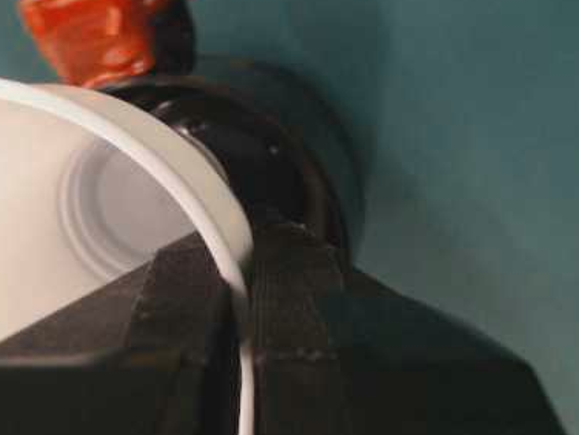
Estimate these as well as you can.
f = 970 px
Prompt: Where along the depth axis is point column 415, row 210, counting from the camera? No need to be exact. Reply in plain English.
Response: Estimated at 244 mm.

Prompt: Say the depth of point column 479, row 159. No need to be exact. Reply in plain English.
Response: That's 239 mm.

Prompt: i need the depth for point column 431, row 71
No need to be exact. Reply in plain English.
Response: It's 236 mm away.

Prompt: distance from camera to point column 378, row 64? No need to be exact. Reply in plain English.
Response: Point column 378, row 64 sits about 238 mm away.

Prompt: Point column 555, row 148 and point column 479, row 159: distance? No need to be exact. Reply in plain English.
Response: About 18 mm, straight-line.

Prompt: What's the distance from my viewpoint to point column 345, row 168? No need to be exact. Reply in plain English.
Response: Close to 213 mm.

